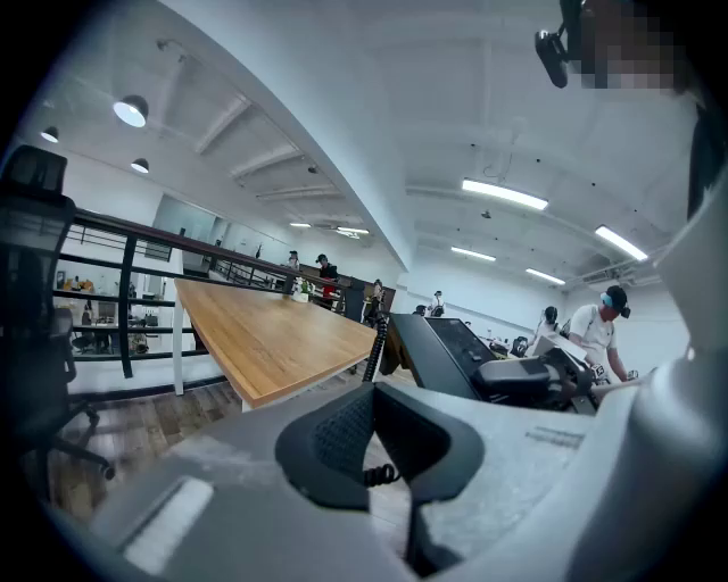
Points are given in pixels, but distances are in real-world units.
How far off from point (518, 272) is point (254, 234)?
28.855 ft

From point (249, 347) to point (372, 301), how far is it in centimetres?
479.8

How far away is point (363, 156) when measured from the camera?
1775 millimetres

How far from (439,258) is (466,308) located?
6.038 feet

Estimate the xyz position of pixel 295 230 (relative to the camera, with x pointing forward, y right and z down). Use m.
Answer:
(5.744, -2.624, -2.383)

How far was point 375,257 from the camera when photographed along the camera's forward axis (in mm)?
5645

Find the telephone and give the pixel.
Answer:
[474,356]

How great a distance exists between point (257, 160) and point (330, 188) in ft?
6.68

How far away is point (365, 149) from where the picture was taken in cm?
176.2

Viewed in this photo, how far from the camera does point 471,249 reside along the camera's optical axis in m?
4.39

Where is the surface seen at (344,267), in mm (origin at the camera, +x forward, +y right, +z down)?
(5723, -791, -946)

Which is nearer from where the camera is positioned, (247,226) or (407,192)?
(407,192)

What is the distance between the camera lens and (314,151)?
1283mm

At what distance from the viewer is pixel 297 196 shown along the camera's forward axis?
4.34m

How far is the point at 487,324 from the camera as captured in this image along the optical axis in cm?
468.5

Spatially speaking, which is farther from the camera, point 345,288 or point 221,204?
point 221,204

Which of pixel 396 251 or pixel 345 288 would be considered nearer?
pixel 345 288

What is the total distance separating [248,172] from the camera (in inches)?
141.43
